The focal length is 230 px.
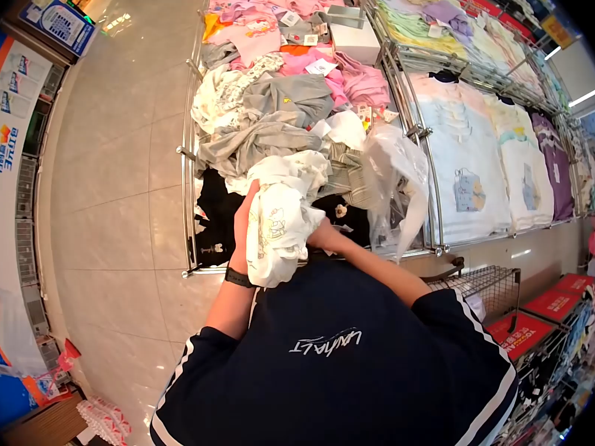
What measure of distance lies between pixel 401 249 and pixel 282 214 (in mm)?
354

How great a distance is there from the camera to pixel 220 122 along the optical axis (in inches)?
25.17

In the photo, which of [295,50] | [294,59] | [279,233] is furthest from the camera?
[295,50]

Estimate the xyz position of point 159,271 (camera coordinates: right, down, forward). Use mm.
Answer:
(-1016, 357, 1441)

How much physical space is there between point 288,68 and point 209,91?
0.274 m

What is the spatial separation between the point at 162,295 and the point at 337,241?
5.034ft

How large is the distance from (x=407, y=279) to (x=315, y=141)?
1.370ft

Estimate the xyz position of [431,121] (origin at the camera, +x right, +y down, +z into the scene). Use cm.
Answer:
(51.5, -38.6, 69.5)

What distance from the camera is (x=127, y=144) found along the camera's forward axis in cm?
154.8

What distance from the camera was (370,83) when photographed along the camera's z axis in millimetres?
660

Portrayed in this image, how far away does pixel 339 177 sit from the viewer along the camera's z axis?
64.3 cm

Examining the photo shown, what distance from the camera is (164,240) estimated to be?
145.4cm

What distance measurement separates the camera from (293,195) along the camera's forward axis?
0.318 metres

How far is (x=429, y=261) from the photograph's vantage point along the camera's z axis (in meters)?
1.432

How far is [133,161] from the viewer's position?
1514 mm

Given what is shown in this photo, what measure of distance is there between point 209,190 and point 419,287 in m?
0.664

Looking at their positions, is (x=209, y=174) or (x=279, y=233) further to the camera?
(x=209, y=174)

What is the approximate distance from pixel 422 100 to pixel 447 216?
1.511 ft

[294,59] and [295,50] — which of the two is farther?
[295,50]

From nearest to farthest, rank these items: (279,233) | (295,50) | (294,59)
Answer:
(279,233) → (294,59) → (295,50)

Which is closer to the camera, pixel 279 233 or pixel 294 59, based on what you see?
pixel 279 233

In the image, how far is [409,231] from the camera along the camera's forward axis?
49.1 cm

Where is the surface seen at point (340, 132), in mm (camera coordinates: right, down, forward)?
(131, -275, 649)
